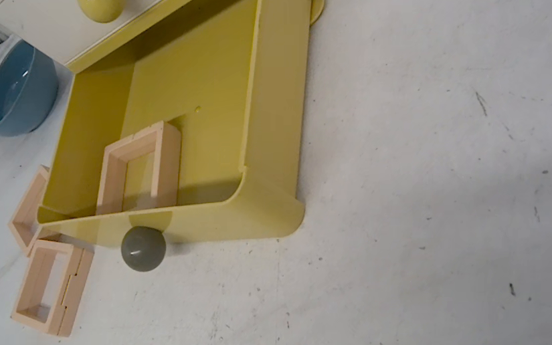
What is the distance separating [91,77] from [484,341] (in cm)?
34.5

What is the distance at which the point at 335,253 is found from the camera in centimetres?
24.4

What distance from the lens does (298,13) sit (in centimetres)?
29.2

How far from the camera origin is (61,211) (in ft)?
1.109

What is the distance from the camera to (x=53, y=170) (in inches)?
13.37

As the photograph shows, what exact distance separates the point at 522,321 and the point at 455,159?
0.076 m

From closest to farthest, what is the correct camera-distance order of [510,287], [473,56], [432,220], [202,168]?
[510,287]
[432,220]
[473,56]
[202,168]

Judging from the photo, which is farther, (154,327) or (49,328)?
(49,328)

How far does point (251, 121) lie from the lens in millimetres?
235

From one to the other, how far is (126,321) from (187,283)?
0.063 m

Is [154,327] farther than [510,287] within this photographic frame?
Yes

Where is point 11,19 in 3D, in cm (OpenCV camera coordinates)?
(-18.5, -9.9, 31.0)

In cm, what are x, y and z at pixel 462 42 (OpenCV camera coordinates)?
(9.7, -6.3, 25.1)

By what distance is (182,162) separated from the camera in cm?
34.1

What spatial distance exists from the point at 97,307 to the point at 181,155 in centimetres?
13.2

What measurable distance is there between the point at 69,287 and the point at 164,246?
0.433 feet

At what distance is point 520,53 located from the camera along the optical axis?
231mm

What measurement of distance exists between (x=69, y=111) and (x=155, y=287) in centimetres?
15.5

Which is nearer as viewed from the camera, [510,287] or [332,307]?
[510,287]

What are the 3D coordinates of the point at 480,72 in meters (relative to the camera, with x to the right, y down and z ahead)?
(0.101, -0.046, 0.238)

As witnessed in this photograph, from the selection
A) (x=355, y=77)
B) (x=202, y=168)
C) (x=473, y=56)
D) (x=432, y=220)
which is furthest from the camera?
(x=202, y=168)

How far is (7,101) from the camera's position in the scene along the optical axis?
0.553 meters

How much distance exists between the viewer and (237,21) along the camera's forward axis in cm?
36.5
